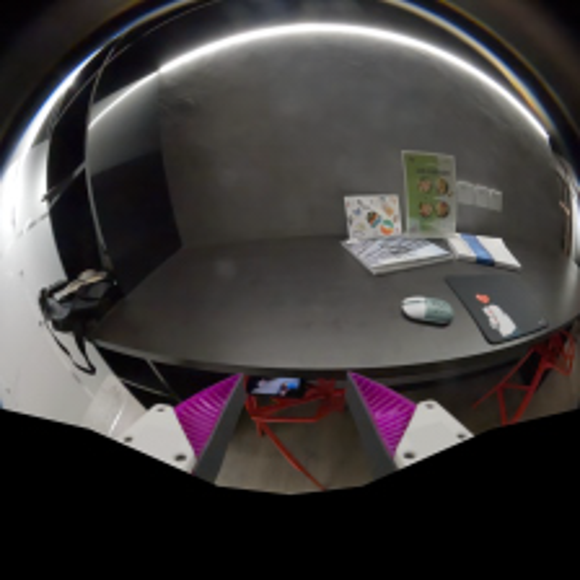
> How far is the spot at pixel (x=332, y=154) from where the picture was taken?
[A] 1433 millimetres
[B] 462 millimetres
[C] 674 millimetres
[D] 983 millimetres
C
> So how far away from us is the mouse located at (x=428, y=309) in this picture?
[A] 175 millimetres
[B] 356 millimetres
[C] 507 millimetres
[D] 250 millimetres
B
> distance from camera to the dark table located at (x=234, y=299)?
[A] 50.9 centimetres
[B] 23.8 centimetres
A
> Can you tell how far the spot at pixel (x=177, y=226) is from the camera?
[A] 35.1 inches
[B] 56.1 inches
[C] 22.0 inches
A
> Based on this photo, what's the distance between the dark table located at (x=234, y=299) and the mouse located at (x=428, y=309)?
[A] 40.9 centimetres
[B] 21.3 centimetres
A
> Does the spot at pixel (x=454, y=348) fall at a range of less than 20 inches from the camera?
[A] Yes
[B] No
A
